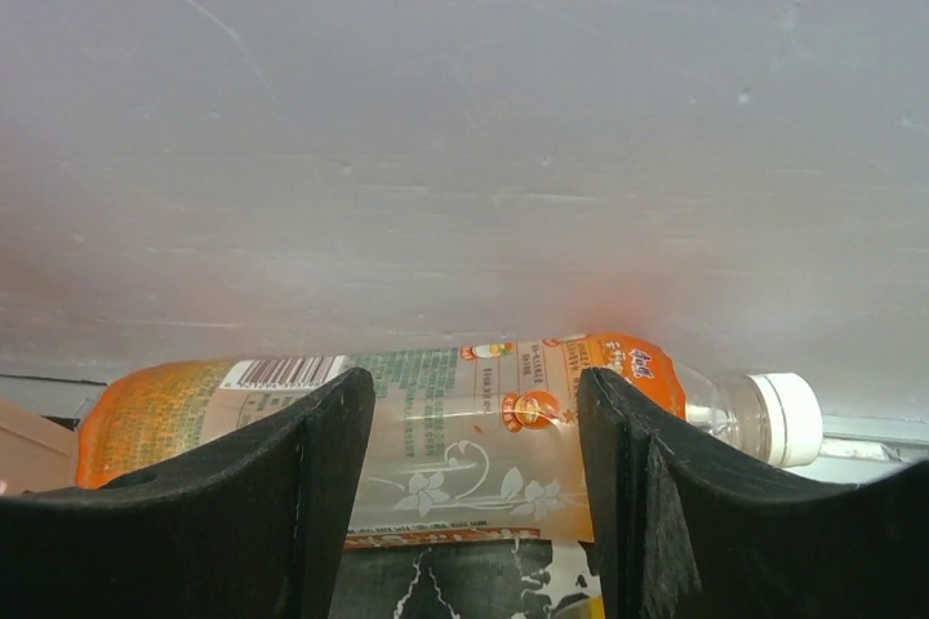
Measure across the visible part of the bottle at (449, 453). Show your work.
True size ≈ 5.8 cm
Edges: (442, 349), (455, 541)
Apparent size = √((455 - 442)² + (541 - 349)²) = 192 px
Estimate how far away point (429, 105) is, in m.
0.125
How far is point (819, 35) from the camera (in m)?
0.105
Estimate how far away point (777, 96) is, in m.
0.115
